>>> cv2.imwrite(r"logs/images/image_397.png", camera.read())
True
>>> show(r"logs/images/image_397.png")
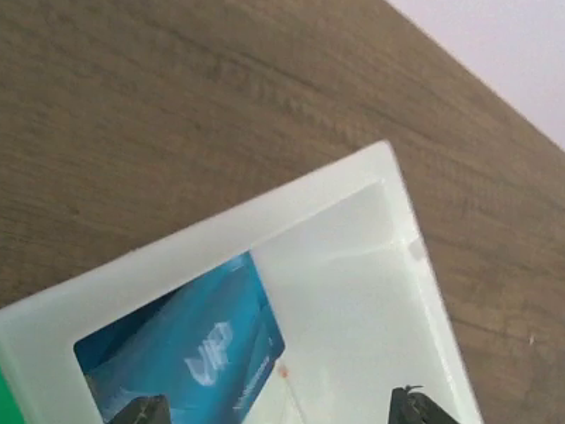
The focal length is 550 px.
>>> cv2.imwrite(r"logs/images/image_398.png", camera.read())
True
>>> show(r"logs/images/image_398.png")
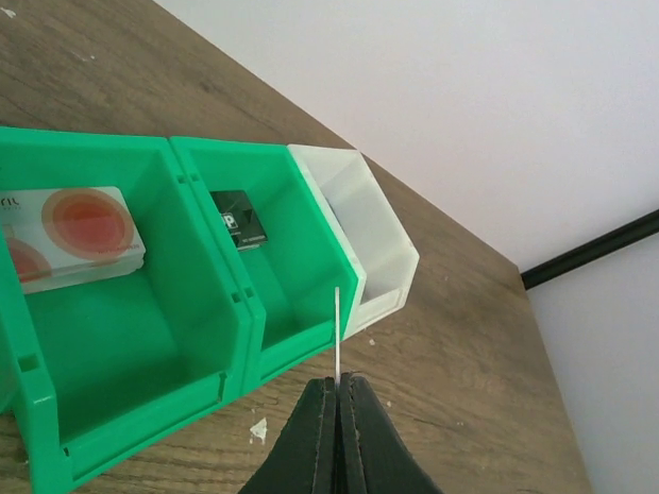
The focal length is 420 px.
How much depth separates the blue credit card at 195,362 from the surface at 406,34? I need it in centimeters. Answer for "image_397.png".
Approximately 15.6 centimeters.

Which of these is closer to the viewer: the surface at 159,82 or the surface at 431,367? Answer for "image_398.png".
Pretty sure it's the surface at 159,82.

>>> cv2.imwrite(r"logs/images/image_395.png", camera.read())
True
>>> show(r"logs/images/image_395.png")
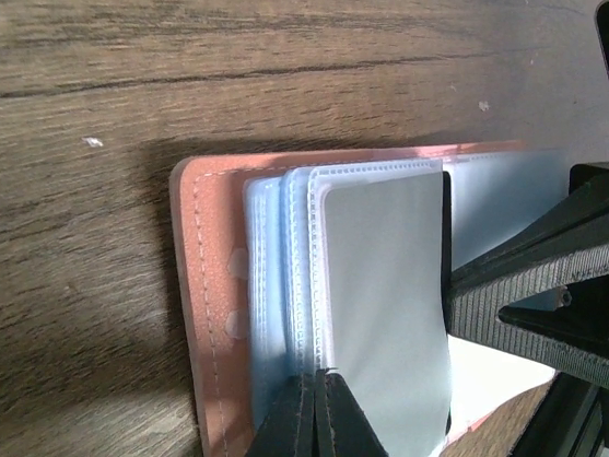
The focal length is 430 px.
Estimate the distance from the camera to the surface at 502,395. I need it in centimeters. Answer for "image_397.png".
About 34.0 centimeters from the camera.

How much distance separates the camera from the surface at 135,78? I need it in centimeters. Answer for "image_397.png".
Depth: 20.3 centimeters.

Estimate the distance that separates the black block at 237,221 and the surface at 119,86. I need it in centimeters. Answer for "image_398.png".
17.2 centimeters

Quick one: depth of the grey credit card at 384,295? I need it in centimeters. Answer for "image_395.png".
About 10.9 centimeters from the camera.

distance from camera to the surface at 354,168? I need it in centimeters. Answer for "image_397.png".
Roughly 15.6 centimeters.

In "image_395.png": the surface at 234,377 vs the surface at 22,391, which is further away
The surface at 234,377 is further.

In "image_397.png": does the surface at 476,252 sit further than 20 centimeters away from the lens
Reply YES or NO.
YES

